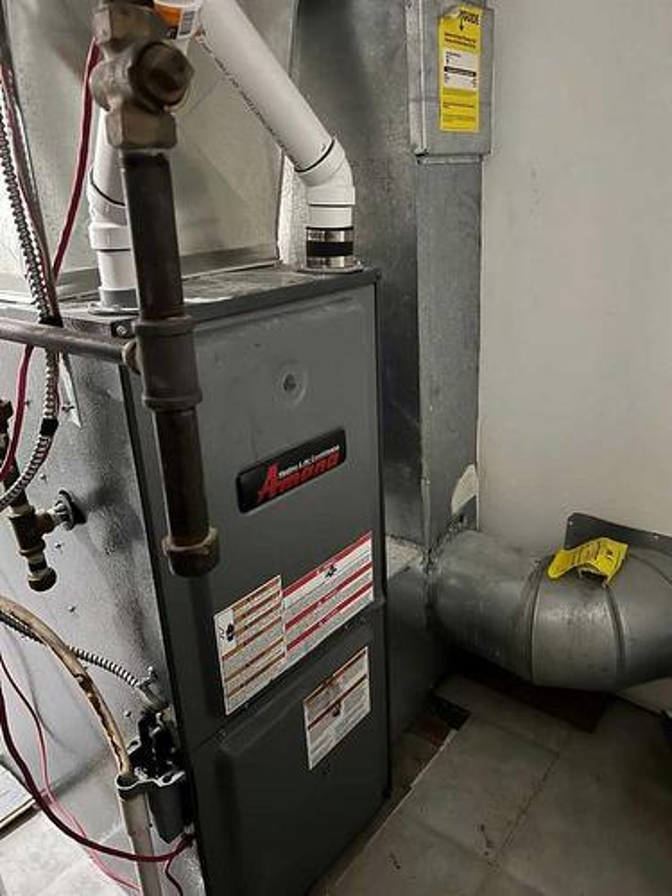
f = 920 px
Between the yellow caution tag at (590, 560) and the black metal pipe at (169, 361), the nearer to the camera turns out to be the black metal pipe.
At full length, the black metal pipe at (169, 361) measures close to 345 millimetres.
